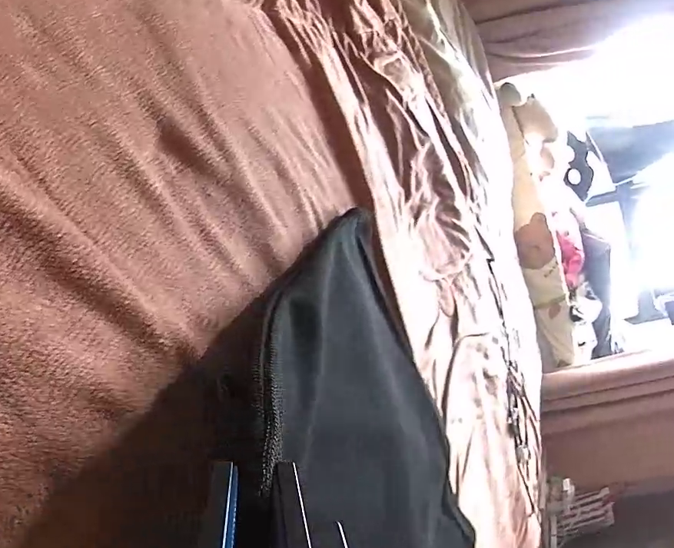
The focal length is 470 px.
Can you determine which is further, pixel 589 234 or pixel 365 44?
pixel 589 234

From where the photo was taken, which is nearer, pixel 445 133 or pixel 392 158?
pixel 392 158

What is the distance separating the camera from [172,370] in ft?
0.559

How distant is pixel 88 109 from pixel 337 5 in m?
0.504

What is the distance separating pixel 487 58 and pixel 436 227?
106.6 cm

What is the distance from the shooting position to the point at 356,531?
9.88 inches

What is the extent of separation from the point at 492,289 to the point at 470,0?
106.3 centimetres

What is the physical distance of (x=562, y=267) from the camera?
1.777 m

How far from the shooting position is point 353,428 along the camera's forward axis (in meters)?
0.277

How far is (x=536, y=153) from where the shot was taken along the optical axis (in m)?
1.611

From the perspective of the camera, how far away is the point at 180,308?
0.187 meters

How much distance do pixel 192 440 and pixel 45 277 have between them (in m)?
0.084

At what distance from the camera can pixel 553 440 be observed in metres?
1.812

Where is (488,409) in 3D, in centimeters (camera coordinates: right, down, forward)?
(24.7, 20.4, 70.7)

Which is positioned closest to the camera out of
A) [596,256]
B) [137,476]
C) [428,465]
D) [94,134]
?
[137,476]

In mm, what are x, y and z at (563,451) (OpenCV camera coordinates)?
(1027, 714, 1807)

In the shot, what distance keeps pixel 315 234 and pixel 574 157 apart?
216.6cm

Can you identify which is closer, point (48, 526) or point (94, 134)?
point (48, 526)

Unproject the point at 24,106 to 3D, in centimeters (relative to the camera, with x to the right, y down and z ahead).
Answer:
(-11.0, -6.8, 14.1)

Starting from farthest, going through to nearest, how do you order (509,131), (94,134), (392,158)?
(509,131), (392,158), (94,134)

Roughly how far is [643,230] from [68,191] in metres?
2.598

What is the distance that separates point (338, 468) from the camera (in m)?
0.252

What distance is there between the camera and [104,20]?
194 millimetres
